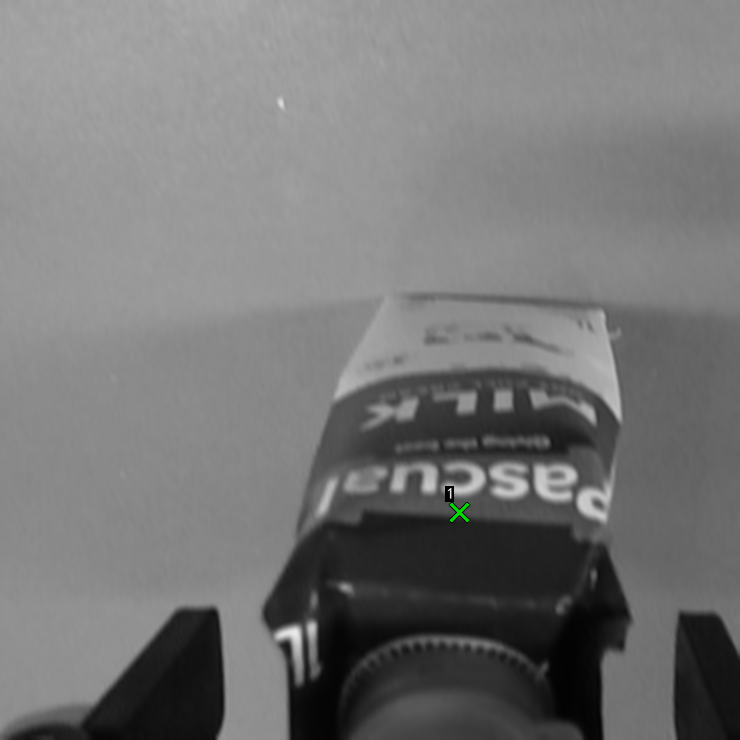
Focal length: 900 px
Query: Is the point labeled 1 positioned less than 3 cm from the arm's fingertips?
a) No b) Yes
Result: a
